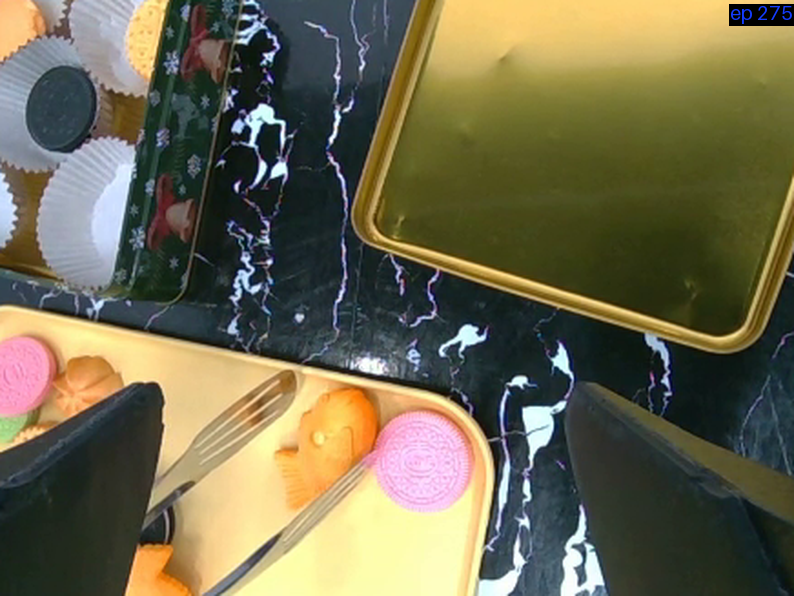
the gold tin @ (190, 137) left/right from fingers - left 8.4 cm
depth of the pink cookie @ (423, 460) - 31.0 cm
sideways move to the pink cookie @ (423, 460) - right 2.5 cm
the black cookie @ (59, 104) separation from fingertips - 31.0 cm
